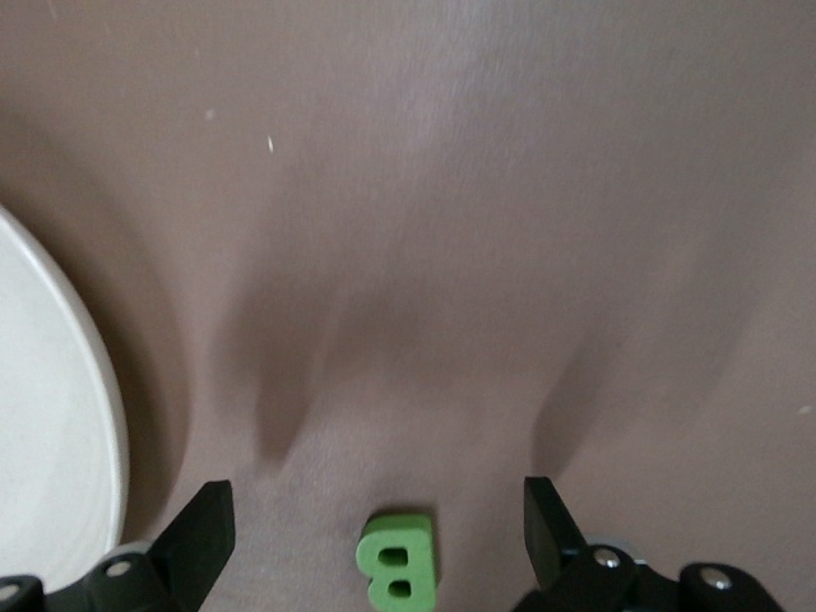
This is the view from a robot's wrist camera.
- gripper translation to the plate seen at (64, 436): 106 mm left, 16 mm up and 4 mm forward
- left-right and up-down from the gripper's centerline to the green letter: 6 mm right and 22 mm down
- camera range to the green letter: 166 mm
